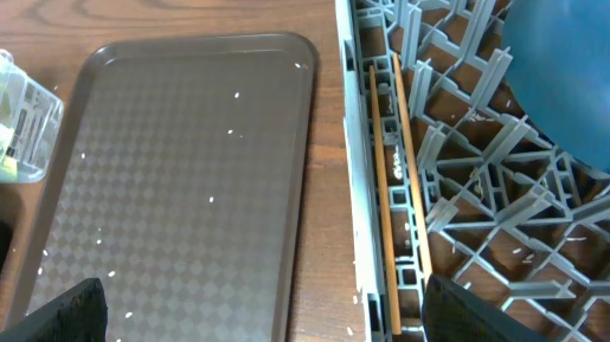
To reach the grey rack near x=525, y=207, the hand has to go right.
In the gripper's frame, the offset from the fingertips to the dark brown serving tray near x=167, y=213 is 0.10 meters to the left, 0.14 meters down and 0.27 meters forward.
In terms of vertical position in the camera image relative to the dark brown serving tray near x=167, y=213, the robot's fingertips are further down.
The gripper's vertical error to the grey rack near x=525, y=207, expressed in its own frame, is 0.08 meters down.
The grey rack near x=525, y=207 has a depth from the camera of 0.29 meters.
